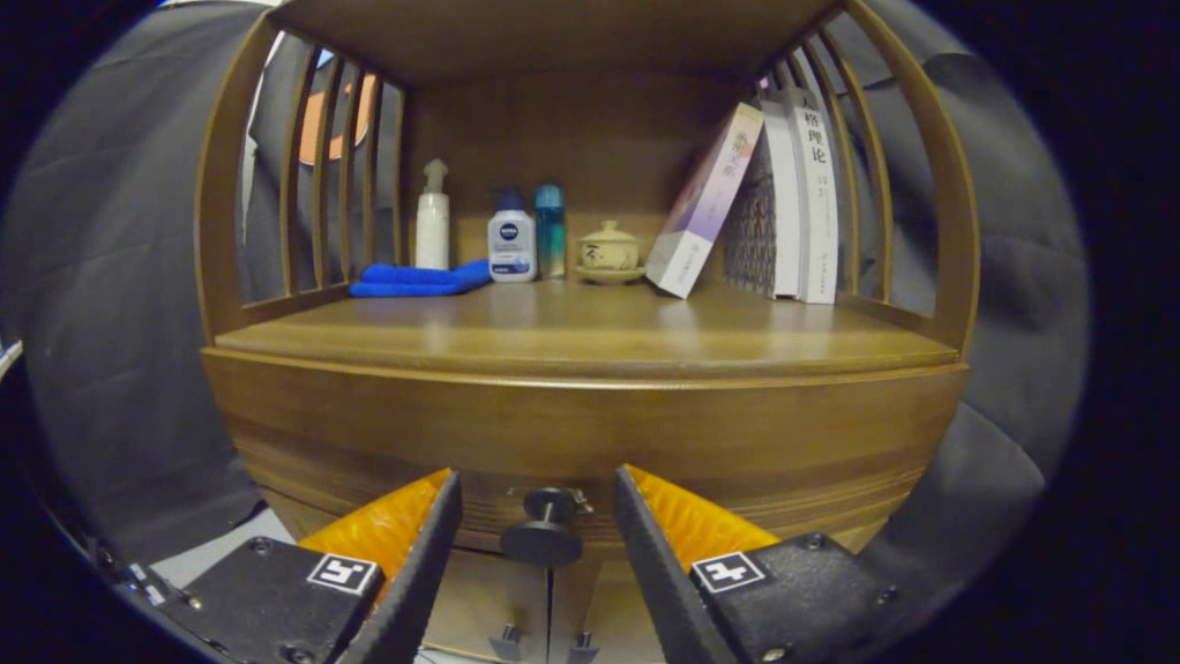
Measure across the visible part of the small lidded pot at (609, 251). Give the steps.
Real span ≈ 7.3 cm
Edge pixels: (579, 252), (641, 252)
Apparent span = 641 - 579 = 62 px
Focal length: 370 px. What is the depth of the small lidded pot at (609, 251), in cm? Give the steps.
Depth = focal length · real span / apparent span = 370 · 7.3 / 62 = 43.6 cm
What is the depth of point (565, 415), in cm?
15.3
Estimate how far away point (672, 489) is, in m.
0.121
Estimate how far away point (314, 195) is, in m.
0.317
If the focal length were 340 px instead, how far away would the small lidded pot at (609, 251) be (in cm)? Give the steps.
Depth = focal length · real span / apparent span = 340 · 7.3 / 62 = 40.0 cm
